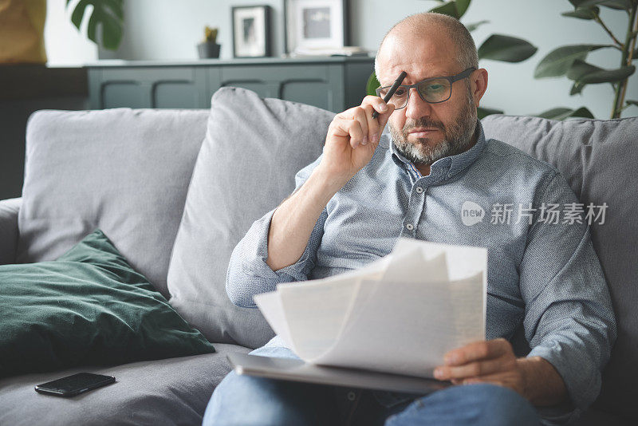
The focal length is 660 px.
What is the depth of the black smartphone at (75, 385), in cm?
120.3
